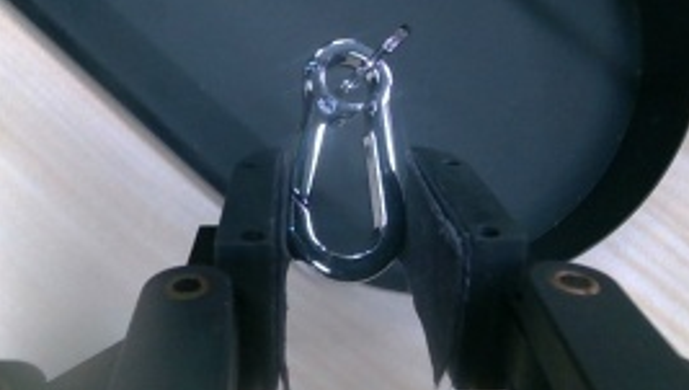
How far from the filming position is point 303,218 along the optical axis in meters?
0.102

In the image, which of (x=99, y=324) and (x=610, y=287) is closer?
(x=610, y=287)

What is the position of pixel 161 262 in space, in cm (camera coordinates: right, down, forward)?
(-6.0, 2.2, 18.1)

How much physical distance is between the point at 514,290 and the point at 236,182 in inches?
1.78

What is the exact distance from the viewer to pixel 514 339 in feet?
0.255

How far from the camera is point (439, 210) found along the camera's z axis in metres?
0.086

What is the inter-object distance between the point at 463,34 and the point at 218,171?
93 millimetres

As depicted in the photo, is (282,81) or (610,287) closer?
(610,287)

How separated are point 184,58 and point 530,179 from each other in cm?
12.1

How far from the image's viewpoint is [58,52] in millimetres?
176

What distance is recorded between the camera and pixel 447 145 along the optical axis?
18.8 cm

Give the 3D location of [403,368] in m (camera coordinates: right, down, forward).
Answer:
(0.019, 0.056, 0.189)

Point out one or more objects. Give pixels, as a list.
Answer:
- silver carabiner (344,164)

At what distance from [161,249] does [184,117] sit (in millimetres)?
44

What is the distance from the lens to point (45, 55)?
175 mm

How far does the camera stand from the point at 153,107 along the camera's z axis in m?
0.179

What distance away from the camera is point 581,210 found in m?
0.188
